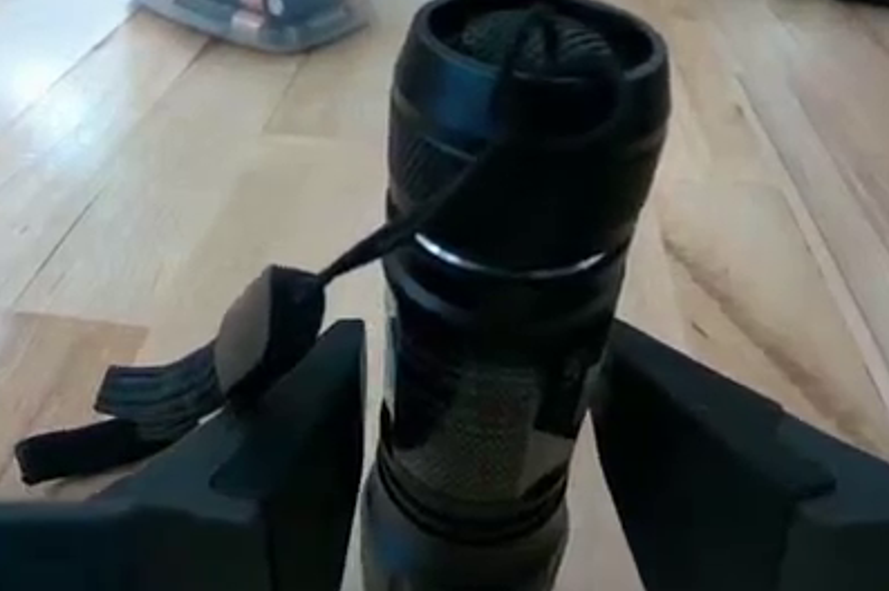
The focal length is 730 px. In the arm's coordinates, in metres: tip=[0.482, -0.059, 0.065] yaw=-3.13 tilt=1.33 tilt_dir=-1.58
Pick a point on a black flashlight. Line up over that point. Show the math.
Black flashlight: pixel (531, 68)
Going straight down, the gripper lands at: (479, 348)
Error right in the image ≈ -0.003 m
Error up in the image ≈ -0.020 m (as if seen from straight overhead; perspective puts the point's pixel above the landing spot)
Image right, in the arm's axes = (cos(yaw), sin(yaw)) = (cos(-3.13), sin(-3.13)) = (-1.000, -0.012)
Image up, in the arm's axes = (-sin(yaw), cos(yaw)) = (0.012, -1.000)
Move = error right × image right + error up × image up = -0.003 × (-1.000, -0.012) + (-0.020) × (0.012, -1.000) = (0.003, 0.020) m
Goal = tip + move = (0.482, -0.059) + (0.003, 0.020) = (0.485, -0.039) m
Distance to move = √(0.003² + 0.020²) = 0.02022 m
Lined up before moving (within 0.02 m)? 0.02022 ≥ 0.02, so no
